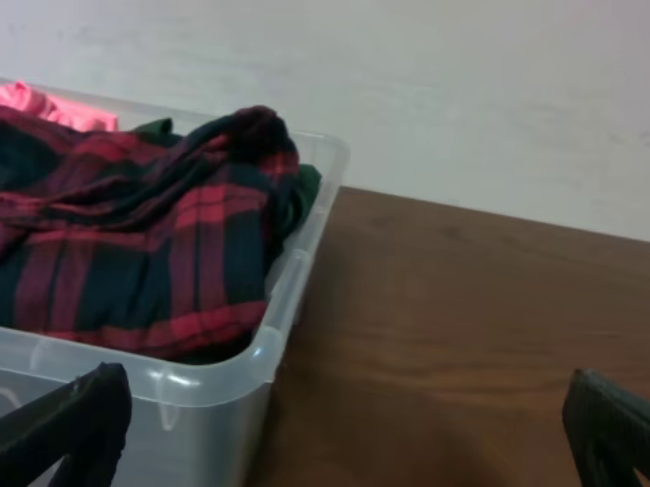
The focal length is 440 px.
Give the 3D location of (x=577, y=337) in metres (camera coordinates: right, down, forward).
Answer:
(0.233, 0.087, 0.392)

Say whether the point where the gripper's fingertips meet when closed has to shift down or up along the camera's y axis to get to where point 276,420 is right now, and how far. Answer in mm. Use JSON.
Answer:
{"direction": "down", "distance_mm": 81}

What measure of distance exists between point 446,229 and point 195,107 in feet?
1.229

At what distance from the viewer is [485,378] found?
336 millimetres

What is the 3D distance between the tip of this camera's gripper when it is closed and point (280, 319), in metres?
0.097

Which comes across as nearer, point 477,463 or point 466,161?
point 477,463

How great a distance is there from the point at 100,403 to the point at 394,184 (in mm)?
556

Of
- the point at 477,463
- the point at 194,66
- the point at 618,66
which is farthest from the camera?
the point at 194,66

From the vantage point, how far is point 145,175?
26.4 cm

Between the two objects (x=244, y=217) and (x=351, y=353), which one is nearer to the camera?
(x=244, y=217)

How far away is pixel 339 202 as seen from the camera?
0.581 meters

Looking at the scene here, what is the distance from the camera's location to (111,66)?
0.600 m

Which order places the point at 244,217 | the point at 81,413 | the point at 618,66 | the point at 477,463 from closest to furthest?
the point at 81,413 → the point at 244,217 → the point at 477,463 → the point at 618,66

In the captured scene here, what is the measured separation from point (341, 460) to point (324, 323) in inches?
4.88

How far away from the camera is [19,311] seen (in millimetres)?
208

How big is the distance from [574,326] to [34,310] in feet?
1.392

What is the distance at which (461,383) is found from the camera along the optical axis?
330 millimetres

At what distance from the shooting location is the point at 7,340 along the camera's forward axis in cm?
16.6

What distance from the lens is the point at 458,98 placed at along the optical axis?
1.784 feet

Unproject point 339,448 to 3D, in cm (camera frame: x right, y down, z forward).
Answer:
(0.9, 12.8, 27.4)

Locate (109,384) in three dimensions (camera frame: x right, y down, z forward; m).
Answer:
(-0.043, 0.028, 0.090)

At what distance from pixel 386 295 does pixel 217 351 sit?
0.775 feet

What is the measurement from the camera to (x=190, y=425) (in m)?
0.165

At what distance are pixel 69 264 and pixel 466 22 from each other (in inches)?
19.17

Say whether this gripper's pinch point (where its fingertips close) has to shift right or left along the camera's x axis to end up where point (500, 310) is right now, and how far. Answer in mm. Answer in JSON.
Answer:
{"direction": "right", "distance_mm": 165}

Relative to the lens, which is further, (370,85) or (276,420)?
(370,85)

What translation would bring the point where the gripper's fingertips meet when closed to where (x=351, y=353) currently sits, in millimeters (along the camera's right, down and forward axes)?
(17, 52, 250)
